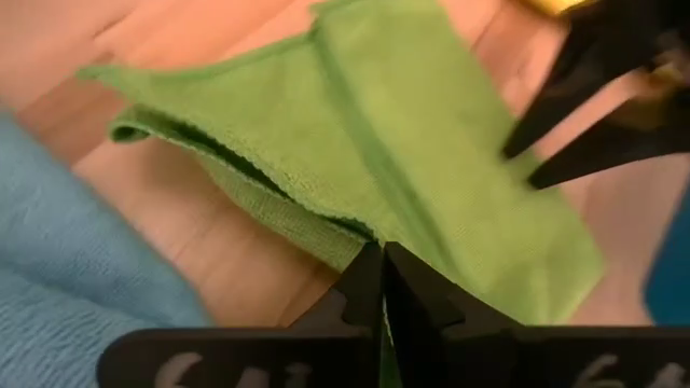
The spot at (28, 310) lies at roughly 10.6 centimetres from the camera.
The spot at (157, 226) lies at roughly 13.5 centimetres from the camera.
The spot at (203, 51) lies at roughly 16.5 centimetres from the camera.
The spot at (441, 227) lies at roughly 16.7 centimetres from the camera.
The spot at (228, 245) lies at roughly 14.2 centimetres from the camera.
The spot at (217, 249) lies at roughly 14.0 centimetres from the camera.
